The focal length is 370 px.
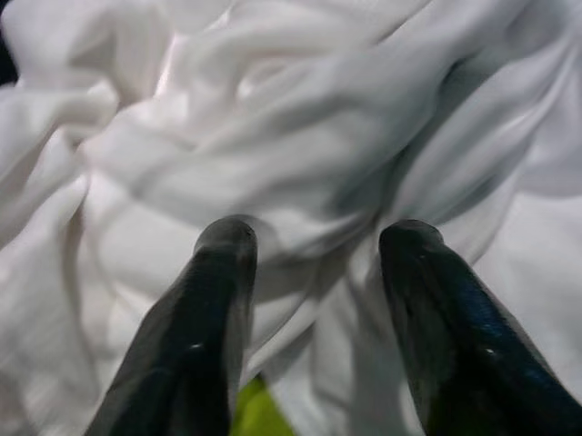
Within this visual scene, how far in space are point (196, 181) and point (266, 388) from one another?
0.093 m

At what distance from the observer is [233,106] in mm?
116

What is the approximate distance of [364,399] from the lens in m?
0.135

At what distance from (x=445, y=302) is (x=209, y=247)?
5.0 cm

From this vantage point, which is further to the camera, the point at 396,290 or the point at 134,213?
the point at 134,213

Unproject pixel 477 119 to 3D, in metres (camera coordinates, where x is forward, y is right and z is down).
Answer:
(0.102, 0.051, -0.027)

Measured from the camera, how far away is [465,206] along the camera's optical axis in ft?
0.386

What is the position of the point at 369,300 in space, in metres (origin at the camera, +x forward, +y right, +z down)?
(0.121, 0.025, 0.028)

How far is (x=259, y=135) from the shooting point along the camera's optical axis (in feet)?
0.332

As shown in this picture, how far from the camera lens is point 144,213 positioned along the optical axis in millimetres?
115

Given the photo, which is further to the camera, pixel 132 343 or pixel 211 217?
pixel 211 217

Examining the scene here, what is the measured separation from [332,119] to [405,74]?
20mm

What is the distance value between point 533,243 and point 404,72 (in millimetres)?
76

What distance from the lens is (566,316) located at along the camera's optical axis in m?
0.114

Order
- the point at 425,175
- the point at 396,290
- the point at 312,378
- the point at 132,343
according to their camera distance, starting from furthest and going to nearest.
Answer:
1. the point at 312,378
2. the point at 425,175
3. the point at 396,290
4. the point at 132,343

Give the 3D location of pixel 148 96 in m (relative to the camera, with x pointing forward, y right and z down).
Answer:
(0.141, -0.056, -0.046)

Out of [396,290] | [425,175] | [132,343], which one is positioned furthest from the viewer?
[425,175]

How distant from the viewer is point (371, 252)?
0.120 meters

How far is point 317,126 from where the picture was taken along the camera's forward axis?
97 mm

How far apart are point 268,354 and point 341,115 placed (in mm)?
85

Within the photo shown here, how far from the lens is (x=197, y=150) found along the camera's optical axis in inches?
4.37

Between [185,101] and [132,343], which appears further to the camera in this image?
[185,101]

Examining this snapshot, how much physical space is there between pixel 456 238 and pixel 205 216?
0.079 meters
